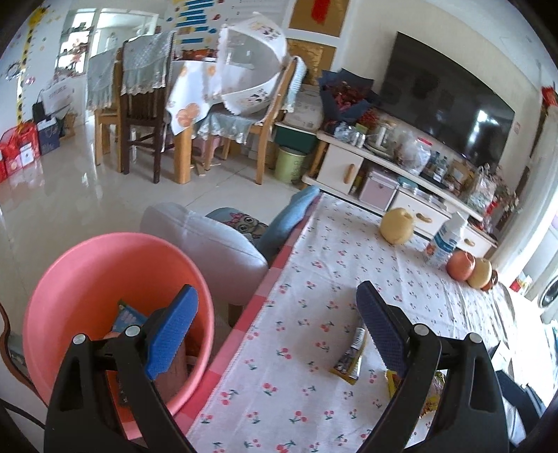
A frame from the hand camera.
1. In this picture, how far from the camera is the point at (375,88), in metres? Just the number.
1.23
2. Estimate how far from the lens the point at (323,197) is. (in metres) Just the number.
0.52
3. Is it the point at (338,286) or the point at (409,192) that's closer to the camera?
point at (338,286)
